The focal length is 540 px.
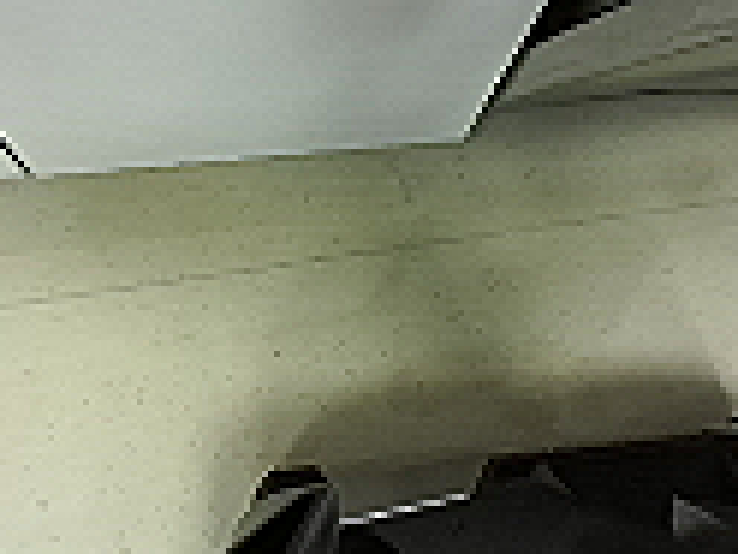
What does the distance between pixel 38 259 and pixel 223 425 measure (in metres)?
0.305

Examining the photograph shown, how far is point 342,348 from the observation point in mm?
724

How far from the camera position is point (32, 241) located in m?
0.704

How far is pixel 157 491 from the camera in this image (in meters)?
0.650

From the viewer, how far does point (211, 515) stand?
25.56 inches

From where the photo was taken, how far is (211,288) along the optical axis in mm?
721

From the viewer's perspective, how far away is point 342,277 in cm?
75.4

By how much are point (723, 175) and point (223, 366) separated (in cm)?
90.3

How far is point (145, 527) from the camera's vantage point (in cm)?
63.9

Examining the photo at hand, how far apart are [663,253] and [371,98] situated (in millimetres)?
549

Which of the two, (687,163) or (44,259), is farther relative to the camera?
(687,163)

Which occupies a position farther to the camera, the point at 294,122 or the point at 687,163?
the point at 687,163

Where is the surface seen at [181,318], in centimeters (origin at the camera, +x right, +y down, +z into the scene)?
(-23.5, 5.3, 70.6)

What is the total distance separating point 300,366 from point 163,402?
167 mm

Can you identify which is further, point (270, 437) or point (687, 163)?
point (687, 163)

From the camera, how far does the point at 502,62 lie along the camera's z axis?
2.137ft

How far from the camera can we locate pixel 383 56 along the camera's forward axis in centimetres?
60.5

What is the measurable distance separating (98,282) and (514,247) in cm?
57.1

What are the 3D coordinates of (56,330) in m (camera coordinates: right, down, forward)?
(-0.372, 0.065, 0.683)

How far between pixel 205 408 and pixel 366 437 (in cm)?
20.2

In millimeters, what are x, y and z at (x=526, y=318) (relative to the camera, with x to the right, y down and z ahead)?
(234, 62, 782)
